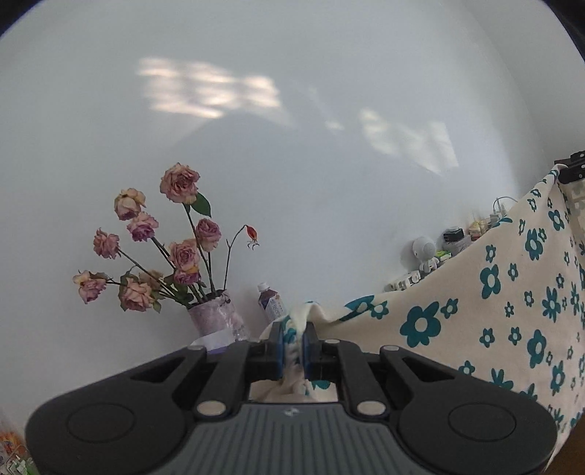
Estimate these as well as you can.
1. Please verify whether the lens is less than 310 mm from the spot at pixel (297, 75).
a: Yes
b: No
b
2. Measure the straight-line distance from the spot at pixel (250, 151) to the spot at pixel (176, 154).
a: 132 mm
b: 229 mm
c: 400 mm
b
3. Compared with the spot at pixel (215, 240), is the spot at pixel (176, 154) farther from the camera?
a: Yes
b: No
a
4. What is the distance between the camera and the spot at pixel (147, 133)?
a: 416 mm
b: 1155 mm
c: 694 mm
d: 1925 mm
c
